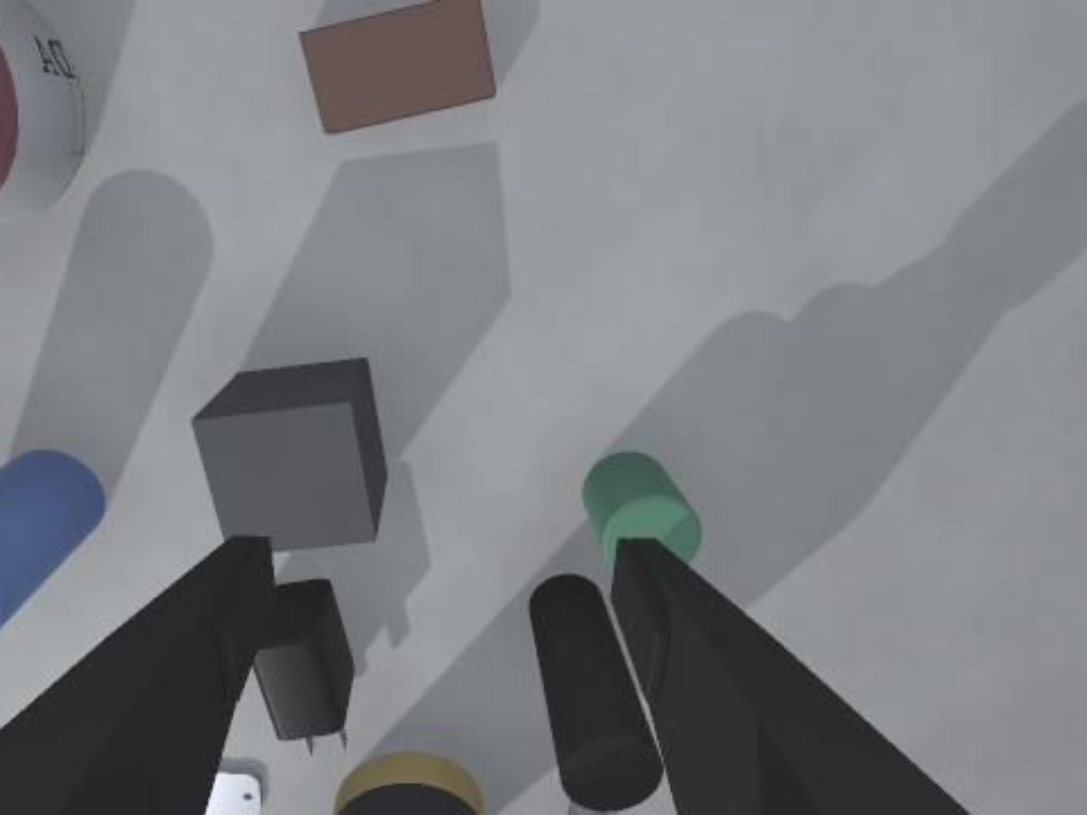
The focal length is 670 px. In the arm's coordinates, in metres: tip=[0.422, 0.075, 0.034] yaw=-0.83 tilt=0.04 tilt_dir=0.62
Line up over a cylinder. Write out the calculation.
Cylinder: pixel (639, 505)
Where the gripper would land: (444, 395)
Error right in the image ≈ 0.059 m
Error up in the image ≈ -0.021 m
Image right, in the arm's axes = (cos(yaw), sin(yaw)) = (cos(-0.83), sin(-0.83)) = (0.675, -0.738)
Image up, in the arm's axes = (-sin(yaw), cos(yaw)) = (0.738, 0.675)
Move = error right × image right + error up × image up = 0.059 × (0.675, -0.738) + (-0.021) × (0.738, 0.675) = (0.024, -0.058) m
Target = tip + move = (0.422, 0.075) + (0.024, -0.058) = (0.446, 0.017) m
Length of the move = √(0.024² + (-0.058)²) = 0.063 m
Lined up before moving (within 0.02 m)? 0.063 ≥ 0.02, so no
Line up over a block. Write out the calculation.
Block: pixel (295, 456)
Where the gripper would land: (444, 395)
Error right in the image ≈ -0.040 m
Error up in the image ≈ -0.003 m
Image right, in the arm's axes = (cos(yaw), sin(yaw)) = (cos(-0.83), sin(-0.83)) = (0.675, -0.738)
Image up, in the arm's axes = (-sin(yaw), cos(yaw)) = (0.738, 0.675)
Move = error right × image right + error up × image up = -0.040 × (0.675, -0.738) + (-0.003) × (0.738, 0.675) = (-0.029, 0.027) m
Target = tip + move = (0.422, 0.075) + (-0.029, 0.027) = (0.393, 0.102) m
Length of the move = √((-0.029)² + 0.027²) = 0.040 m
Lined up before moving (within 0.02 m)? 0.040 ≥ 0.02, so no
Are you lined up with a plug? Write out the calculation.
Plug: pixel (306, 664)
Where the gripper would land: (444, 395)
Error right in the image ≈ -0.044 m
Error up in the image ≈ -0.081 m
Image right, in the arm's axes = (cos(yaw), sin(yaw)) = (cos(-0.83), sin(-0.83)) = (0.675, -0.738)
Image up, in the arm's axes = (-sin(yaw), cos(yaw)) = (0.738, 0.675)
Move = error right × image right + error up × image up = -0.044 × (0.675, -0.738) + (-0.081) × (0.738, 0.675) = (-0.089, -0.022) m
Target = tip + move = (0.422, 0.075) + (-0.089, -0.022) = (0.333, 0.053) m
Length of the move = √((-0.089)² + (-0.022)²) = 0.092 m
Lined up (within 0.02 m)? 0.092 ≥ 0.02, so no
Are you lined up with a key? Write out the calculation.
Key: pixel (236, 791)
Where the gripper would land: (444, 395)
Error right in the image ≈ -0.085 m
Error up in the image ≈ -0.174 m
Image right, in the arm's axes = (cos(yaw), sin(yaw)) = (cos(-0.83), sin(-0.83)) = (0.675, -0.738)
Image up, in the arm's axes = (-sin(yaw), cos(yaw)) = (0.738, 0.675)
Move = error right × image right + error up × image up = -0.085 × (0.675, -0.738) + (-0.174) × (0.738, 0.675) = (-0.186, -0.055) m
Target = tip + move = (0.422, 0.075) + (-0.186, -0.055) = (0.236, 0.020) m
Length of the move = √((-0.186)² + (-0.055)²) = 0.194 m
Lined up (within 0.02 m)? 0.194 ≥ 0.02, so no
